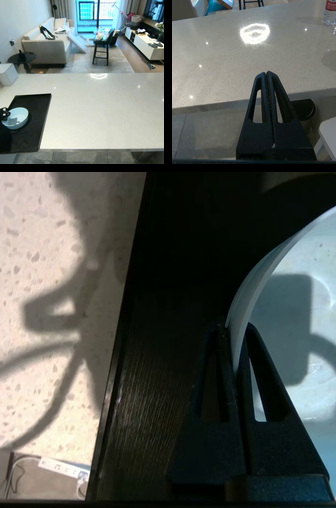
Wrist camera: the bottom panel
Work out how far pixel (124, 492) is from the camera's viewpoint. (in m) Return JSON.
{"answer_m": 0.194}
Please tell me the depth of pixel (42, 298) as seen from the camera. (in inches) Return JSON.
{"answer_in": 6.2}
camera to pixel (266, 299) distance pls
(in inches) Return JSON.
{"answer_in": 5.8}
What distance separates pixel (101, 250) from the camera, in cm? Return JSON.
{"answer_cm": 14.9}
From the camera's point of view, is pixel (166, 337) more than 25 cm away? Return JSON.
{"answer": false}
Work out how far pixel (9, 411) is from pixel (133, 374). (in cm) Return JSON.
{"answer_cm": 7.4}
